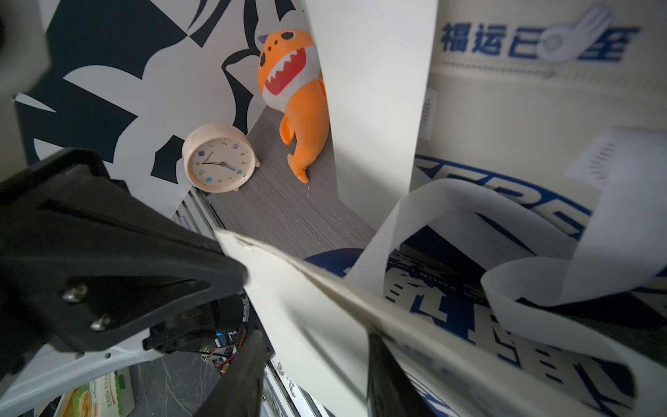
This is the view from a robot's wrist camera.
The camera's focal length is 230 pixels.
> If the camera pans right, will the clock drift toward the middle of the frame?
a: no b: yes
a
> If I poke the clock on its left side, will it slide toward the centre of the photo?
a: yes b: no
a
